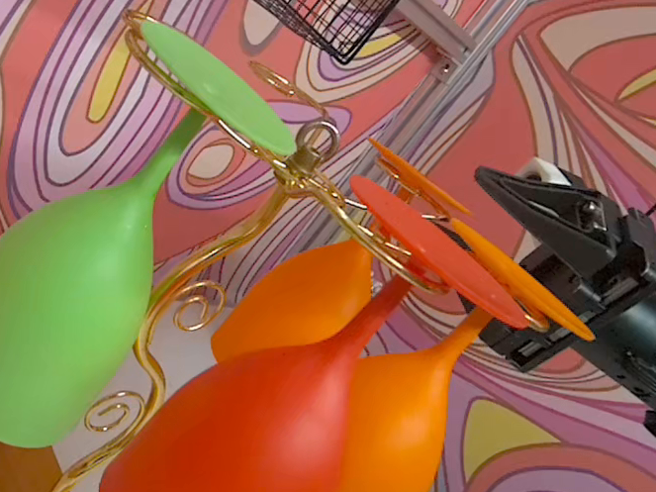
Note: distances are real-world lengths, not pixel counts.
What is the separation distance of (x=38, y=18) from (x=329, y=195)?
428 millimetres

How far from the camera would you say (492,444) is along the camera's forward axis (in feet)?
2.960

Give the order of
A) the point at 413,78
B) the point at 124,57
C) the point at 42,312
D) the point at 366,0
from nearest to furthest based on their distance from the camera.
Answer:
1. the point at 42,312
2. the point at 124,57
3. the point at 366,0
4. the point at 413,78

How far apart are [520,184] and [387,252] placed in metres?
0.258

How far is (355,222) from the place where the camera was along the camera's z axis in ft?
0.793

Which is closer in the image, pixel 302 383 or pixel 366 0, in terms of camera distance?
pixel 302 383

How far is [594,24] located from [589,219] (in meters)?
0.521

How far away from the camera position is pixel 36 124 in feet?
1.989

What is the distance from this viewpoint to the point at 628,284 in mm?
450

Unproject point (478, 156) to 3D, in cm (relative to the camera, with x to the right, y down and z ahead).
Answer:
(17.9, -11.1, 95.8)

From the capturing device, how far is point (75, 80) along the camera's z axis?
2.004ft

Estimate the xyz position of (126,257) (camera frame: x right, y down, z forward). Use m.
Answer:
(-0.085, 0.005, 0.272)

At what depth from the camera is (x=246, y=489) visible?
255 millimetres

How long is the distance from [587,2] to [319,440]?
2.619 feet

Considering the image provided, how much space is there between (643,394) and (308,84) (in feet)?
1.619

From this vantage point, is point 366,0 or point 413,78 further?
point 413,78

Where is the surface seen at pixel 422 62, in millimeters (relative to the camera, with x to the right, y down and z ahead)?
(115, -232, 961)

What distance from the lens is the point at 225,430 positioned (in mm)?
258

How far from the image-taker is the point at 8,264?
0.855 ft

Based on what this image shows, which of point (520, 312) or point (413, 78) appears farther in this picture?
point (413, 78)

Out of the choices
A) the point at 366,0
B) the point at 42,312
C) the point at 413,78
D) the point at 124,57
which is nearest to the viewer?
the point at 42,312

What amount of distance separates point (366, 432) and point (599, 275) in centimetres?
18.5

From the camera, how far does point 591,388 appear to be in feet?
2.824
